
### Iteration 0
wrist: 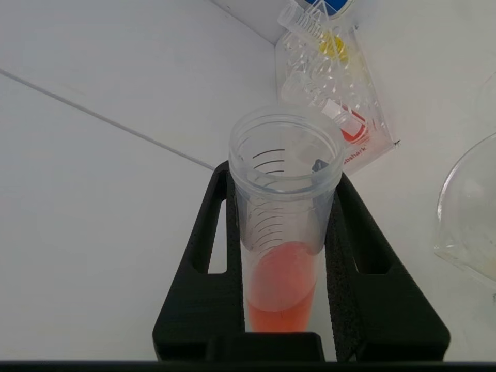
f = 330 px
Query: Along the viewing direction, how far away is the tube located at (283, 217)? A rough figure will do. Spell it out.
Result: ten centimetres
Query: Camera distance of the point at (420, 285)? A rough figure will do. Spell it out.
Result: twenty-nine centimetres

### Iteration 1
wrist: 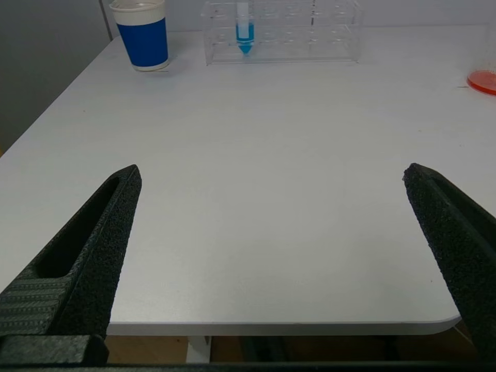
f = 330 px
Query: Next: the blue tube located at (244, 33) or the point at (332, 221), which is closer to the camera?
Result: the point at (332, 221)
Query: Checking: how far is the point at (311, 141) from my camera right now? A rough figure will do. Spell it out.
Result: thirty-seven centimetres

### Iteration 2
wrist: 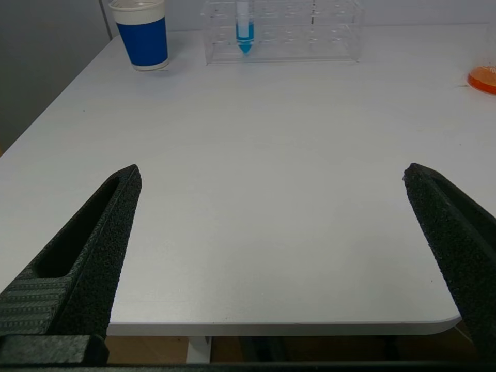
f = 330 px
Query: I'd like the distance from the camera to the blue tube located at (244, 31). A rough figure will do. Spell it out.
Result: fifty-two centimetres
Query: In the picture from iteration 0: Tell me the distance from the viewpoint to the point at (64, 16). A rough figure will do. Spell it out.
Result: thirty-eight centimetres
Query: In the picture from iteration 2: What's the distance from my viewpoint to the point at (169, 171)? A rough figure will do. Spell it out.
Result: thirty-four centimetres
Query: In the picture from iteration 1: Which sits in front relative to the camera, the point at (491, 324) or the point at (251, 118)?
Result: the point at (491, 324)
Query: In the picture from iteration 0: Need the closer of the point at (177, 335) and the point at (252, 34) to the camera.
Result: the point at (177, 335)
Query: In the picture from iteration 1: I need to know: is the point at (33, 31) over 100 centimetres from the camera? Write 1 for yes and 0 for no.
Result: 0
